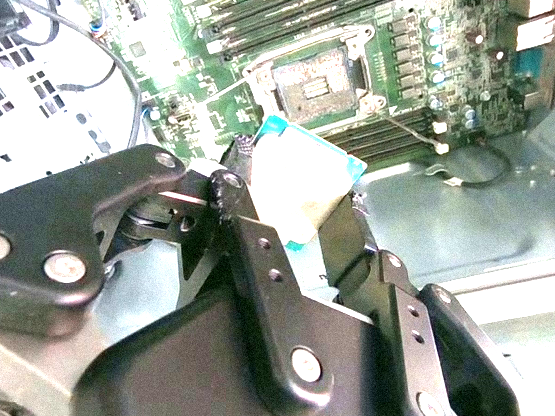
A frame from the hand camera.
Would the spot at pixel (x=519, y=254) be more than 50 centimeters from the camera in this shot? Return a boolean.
False
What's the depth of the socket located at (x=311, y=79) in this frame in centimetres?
Roughly 28.9 centimeters.
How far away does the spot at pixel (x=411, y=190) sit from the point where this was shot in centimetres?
I'd estimate 31.1 centimeters.
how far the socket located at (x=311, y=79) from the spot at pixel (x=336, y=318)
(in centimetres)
That's roughly 23.8 centimeters.
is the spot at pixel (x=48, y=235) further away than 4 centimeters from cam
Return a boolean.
True
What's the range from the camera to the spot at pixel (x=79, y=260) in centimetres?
I'd estimate 6.2 centimeters.
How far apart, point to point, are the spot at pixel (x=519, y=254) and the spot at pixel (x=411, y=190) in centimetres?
About 10.3 centimeters apart.
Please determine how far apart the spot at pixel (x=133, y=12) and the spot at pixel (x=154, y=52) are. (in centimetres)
I'd say 3.0 centimeters.
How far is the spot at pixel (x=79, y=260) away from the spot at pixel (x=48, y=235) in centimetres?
Approximately 0.7 centimeters.
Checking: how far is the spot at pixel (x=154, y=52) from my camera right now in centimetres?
About 27.9 centimeters.
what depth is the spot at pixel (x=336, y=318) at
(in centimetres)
Depth: 8.7 centimeters.
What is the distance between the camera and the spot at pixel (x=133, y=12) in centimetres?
The camera is 26.3 centimeters from the spot at pixel (x=133, y=12).
